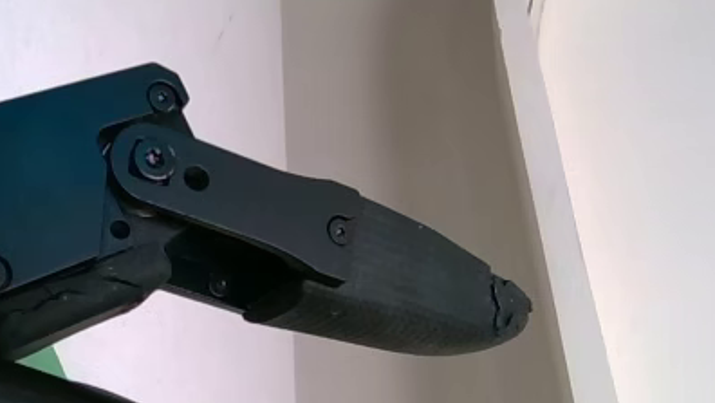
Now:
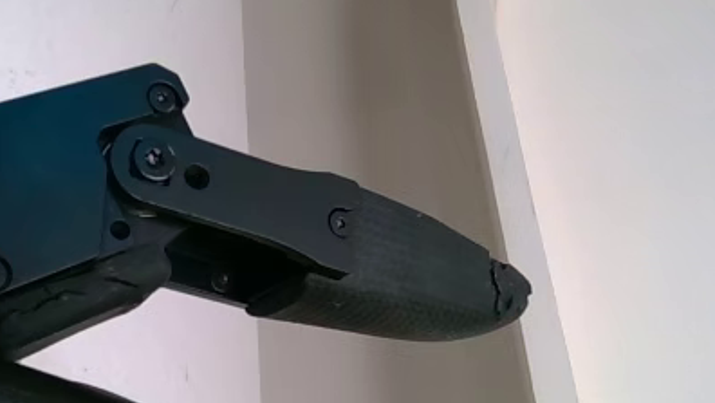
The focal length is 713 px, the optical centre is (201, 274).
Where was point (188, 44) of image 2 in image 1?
[229, 77]
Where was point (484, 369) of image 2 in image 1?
out of view
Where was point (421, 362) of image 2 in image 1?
out of view
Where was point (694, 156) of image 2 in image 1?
out of view
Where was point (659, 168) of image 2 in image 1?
out of view
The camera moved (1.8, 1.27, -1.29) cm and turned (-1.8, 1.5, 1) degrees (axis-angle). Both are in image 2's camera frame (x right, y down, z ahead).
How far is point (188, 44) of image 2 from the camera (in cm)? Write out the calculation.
Match in image 1: (229, 77)
Lens distortion: small
With the camera's turn undone = (229, 77) rotated by (1.8, -1.5, -1) degrees = (207, 53)
Disparity in x = 207 - 188 = 19 px
Pixels from centre = 207 - 201 = 6 px
Depth = (focal length * move right - pixels from centre * move ahead) / disparity = (713 * 1.8 - 6 * (-1.29)) / 19 = (1283.4 - (-7.74)) / 19 = 1291.14 / 19 = 68.0 cm
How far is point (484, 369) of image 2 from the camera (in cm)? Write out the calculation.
Match in image 1: out of view, so can't triangulate
Depth by eye ~ 61.6 cm
